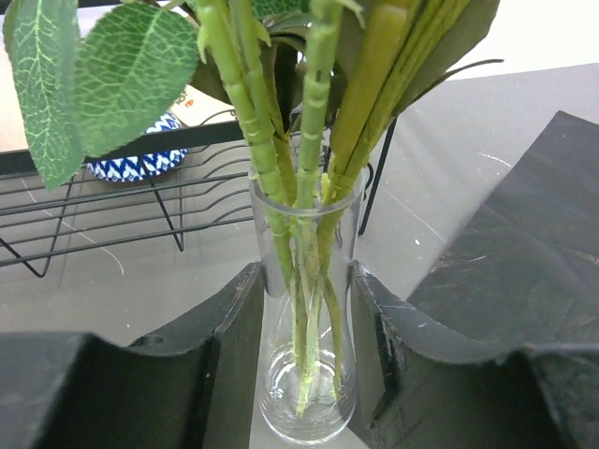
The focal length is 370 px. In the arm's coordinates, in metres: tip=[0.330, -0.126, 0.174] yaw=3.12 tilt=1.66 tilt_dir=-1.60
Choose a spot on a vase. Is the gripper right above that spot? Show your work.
Vase: at (313, 421)
Going straight down, the gripper lands at: (308, 406)
Error right in the image ~ 0.003 m
Error up in the image ~ -0.014 m
Image right, in the arm's axes = (cos(yaw), sin(yaw)) = (cos(3.12), sin(3.12)) = (-1.000, 0.022)
Image up, in the arm's axes = (-sin(yaw), cos(yaw)) = (-0.022, -1.000)
Move = error right * image right + error up * image up = 0.003 * (-1.000, 0.022) + (-0.014) * (-0.022, -1.000) = (-0.003, 0.014) m
Goal = tip + move = (0.330, -0.126) + (-0.003, 0.014) = (0.327, -0.112) m
Distance to move = sqrt((-0.003)**2 + 0.014**2) = 0.014 m
Lined up (within 0.02 m)? 0.014 < 0.02, so yes
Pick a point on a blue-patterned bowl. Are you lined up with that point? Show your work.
Blue-patterned bowl: at (124, 168)
Going straight down, the gripper lands at: (308, 406)
Error right in the image ~ -0.194 m
Error up in the image ~ 0.219 m
Image right, in the arm's axes = (cos(yaw), sin(yaw)) = (cos(3.12), sin(3.12)) = (-1.000, 0.022)
Image up, in the arm's axes = (-sin(yaw), cos(yaw)) = (-0.022, -1.000)
Move = error right * image right + error up * image up = -0.194 * (-1.000, 0.022) + 0.219 * (-0.022, -1.000) = (0.189, -0.223) m
Goal = tip + move = (0.330, -0.126) + (0.189, -0.223) = (0.519, -0.349) m
Distance to move = sqrt(0.189**2 + (-0.223)**2) = 0.292 m
Lined up (within 0.02 m)? 0.292 >= 0.02, so no
